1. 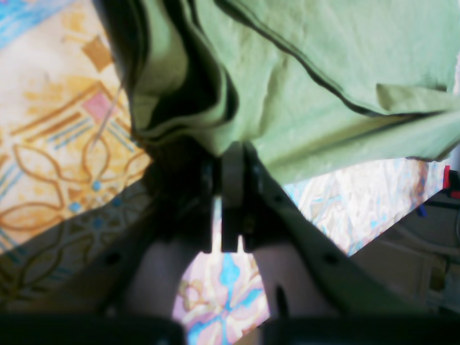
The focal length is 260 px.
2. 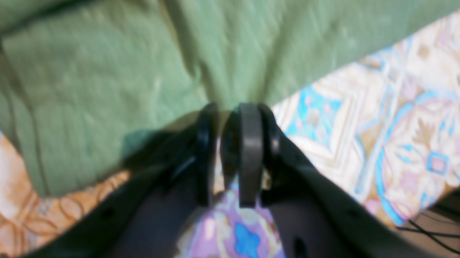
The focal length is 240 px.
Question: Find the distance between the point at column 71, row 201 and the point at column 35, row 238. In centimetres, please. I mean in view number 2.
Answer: 2.1

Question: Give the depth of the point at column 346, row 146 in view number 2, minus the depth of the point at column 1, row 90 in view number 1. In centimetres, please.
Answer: 5.6

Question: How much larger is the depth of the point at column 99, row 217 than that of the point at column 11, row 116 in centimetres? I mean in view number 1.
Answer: 2.0

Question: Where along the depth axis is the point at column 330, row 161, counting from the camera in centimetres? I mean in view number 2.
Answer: 12.0

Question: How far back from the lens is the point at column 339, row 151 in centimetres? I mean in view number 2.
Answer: 12.0

